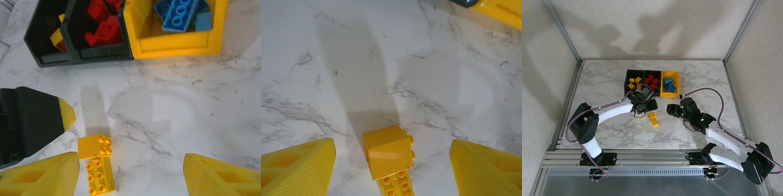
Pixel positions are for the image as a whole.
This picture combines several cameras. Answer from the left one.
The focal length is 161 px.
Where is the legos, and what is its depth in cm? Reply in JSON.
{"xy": [94, 146], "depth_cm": 22.9}
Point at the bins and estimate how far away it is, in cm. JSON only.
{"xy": [175, 47], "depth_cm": 21.4}
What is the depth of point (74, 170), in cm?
8.8
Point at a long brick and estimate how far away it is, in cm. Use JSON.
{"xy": [100, 176], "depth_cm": 22.2}
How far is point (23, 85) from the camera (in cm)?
42.5
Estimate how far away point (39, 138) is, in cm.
13.8
